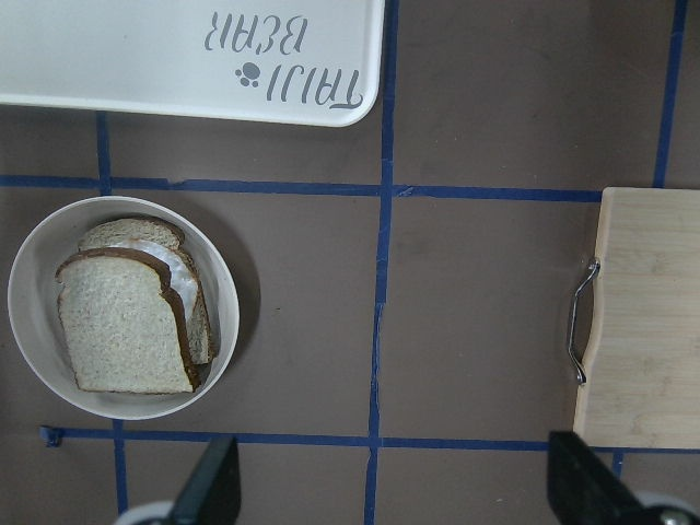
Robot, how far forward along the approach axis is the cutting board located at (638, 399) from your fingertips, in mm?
294 mm.
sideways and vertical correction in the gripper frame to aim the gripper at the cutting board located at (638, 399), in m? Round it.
Right: 0.25 m, down: 0.10 m.
